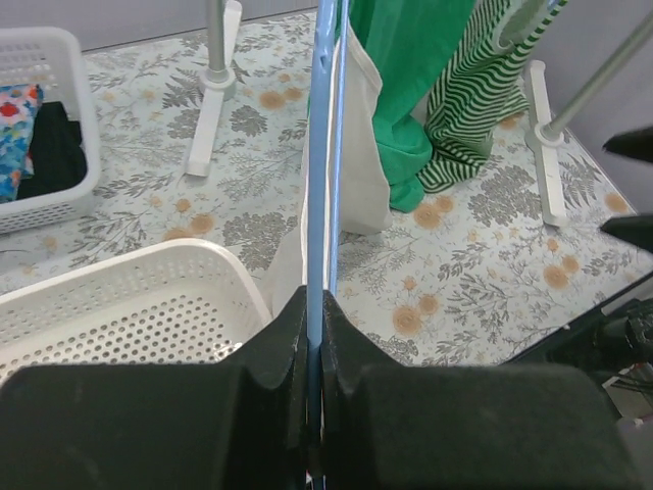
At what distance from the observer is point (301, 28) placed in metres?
0.743

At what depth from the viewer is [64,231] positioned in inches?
20.30

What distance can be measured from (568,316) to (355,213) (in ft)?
1.205

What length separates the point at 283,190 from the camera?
59.4cm

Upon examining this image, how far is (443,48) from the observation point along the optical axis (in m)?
0.547

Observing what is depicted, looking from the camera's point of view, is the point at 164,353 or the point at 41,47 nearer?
the point at 164,353

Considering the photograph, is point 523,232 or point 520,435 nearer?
point 520,435

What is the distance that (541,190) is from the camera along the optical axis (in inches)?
26.47

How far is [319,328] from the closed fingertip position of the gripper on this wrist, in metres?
0.047

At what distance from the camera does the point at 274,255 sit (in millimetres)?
528

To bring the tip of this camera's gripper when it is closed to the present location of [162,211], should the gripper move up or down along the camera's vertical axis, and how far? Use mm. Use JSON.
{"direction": "up", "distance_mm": 69}

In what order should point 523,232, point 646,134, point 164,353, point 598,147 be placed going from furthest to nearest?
point 598,147
point 523,232
point 164,353
point 646,134

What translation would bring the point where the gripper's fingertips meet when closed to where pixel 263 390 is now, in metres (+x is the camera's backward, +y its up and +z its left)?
(0.109, 0.004, 0.004)

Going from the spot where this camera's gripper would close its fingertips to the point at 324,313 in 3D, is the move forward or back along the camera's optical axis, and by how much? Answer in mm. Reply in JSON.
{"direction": "back", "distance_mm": 36}

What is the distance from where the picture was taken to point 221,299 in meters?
0.500

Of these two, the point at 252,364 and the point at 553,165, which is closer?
the point at 252,364

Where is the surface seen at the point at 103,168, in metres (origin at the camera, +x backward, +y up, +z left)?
(-0.560, 0.112, 0.303)

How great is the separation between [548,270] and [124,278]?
59.8 centimetres

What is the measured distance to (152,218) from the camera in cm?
54.2

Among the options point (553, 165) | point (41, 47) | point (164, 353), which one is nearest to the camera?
point (164, 353)

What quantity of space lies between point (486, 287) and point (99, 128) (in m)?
0.616

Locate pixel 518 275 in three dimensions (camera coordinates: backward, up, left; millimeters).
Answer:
(-603, -40, -304)

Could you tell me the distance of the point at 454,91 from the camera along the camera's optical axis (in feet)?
1.832

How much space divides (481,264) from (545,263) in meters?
0.112

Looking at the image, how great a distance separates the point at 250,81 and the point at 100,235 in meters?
0.348

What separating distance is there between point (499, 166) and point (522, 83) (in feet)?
0.754

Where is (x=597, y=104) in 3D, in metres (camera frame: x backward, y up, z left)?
(-0.737, 0.269, -0.520)
